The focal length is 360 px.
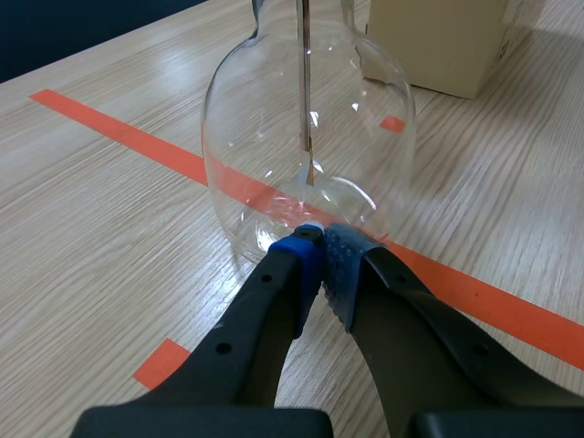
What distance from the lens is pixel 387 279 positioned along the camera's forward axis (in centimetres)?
8.9

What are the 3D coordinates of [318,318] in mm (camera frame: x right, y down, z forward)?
(10, 41, 157)

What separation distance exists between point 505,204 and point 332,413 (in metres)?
0.146

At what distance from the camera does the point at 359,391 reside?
0.444ft

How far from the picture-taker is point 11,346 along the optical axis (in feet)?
0.526

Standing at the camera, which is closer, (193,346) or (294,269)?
(294,269)

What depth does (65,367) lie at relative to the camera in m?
0.151

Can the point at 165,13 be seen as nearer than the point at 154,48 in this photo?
No

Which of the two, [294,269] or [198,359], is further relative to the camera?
[294,269]

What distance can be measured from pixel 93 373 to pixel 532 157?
26.5 centimetres

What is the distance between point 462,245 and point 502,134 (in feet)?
0.364

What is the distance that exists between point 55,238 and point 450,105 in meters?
0.283

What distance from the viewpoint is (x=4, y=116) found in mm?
318

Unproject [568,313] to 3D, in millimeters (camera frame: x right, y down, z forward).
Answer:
(115, 37, 150)

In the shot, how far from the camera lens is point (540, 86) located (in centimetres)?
28.1

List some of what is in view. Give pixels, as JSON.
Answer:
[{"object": "rod", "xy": [303, 91]}, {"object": "small leaf", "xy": [311, 173]}]

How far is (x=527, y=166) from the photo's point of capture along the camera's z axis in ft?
0.708

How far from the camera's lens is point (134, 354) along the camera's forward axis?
15.3 cm
